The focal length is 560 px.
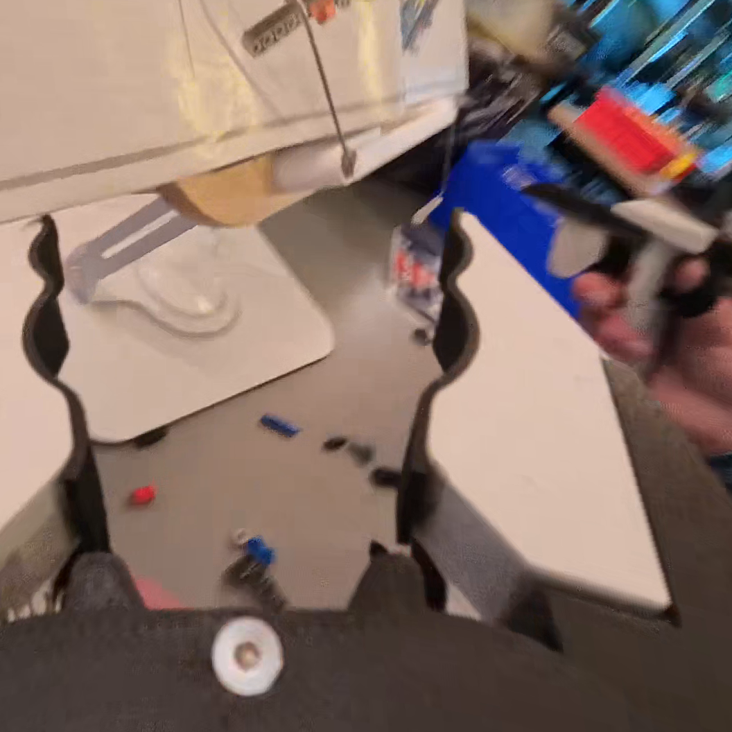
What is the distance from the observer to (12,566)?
0.062m

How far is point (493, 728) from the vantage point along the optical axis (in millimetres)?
54

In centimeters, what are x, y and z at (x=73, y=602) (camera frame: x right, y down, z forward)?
(-3.0, 2.3, 5.6)

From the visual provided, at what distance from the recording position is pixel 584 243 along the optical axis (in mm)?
445

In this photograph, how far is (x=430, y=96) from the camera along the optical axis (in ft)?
1.007

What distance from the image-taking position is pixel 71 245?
0.310 metres

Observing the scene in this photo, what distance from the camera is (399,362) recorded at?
480 mm

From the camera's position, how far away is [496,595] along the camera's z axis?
0.073 metres

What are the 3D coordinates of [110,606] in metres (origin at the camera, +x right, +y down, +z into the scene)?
(-0.026, 0.024, 0.057)

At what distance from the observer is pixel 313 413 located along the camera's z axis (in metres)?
0.377

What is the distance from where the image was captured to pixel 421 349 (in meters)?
0.513
